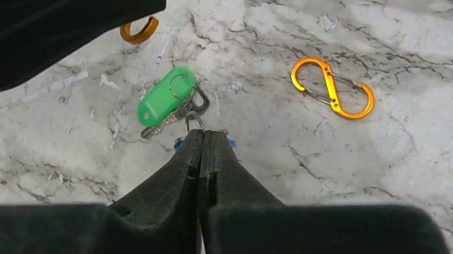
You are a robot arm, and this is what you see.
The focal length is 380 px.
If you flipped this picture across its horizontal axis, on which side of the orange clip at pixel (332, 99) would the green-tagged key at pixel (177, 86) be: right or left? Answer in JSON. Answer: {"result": "left"}
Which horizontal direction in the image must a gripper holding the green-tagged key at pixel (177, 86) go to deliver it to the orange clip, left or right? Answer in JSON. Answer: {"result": "right"}
